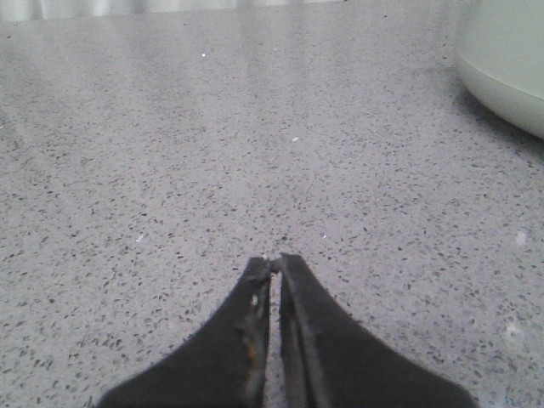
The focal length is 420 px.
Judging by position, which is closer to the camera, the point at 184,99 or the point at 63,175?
the point at 63,175

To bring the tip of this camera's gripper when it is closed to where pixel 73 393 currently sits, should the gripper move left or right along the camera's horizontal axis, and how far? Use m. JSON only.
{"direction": "left", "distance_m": 0.066}

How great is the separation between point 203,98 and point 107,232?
164 millimetres

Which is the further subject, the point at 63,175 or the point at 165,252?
the point at 63,175

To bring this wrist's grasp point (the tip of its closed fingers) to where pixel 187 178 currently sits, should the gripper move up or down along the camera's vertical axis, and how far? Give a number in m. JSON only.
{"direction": "up", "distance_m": 0.038}

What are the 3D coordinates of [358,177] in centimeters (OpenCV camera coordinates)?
(4.8, -0.6, 23.4)

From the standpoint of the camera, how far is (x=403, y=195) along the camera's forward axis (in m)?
0.217

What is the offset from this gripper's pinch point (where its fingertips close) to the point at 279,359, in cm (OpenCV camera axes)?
(0.3, 2.8, 3.3)

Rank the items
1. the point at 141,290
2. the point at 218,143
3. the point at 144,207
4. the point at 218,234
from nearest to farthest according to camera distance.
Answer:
the point at 141,290
the point at 218,234
the point at 144,207
the point at 218,143

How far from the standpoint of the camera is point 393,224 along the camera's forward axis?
20.0 centimetres

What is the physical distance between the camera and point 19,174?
0.843 feet

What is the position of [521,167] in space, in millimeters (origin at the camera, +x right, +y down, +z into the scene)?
(137, -11, 233)

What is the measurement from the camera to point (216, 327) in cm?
7.6

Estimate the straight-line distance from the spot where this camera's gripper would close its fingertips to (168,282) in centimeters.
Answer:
7.6

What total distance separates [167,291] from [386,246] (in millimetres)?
97

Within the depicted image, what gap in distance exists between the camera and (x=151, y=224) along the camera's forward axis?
0.210 metres

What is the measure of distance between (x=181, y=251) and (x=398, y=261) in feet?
0.318

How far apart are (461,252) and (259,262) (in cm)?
11.4

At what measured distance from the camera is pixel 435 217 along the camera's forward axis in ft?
0.664

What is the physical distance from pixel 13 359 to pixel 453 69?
362 millimetres

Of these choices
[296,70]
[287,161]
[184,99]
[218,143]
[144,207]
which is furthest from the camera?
[296,70]

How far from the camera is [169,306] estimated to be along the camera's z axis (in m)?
0.168

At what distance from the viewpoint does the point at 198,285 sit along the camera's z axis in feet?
0.577

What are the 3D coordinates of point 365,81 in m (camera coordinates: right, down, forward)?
(0.077, -0.088, 0.350)

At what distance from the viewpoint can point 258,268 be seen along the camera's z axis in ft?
0.339

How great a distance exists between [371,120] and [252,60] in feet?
0.556
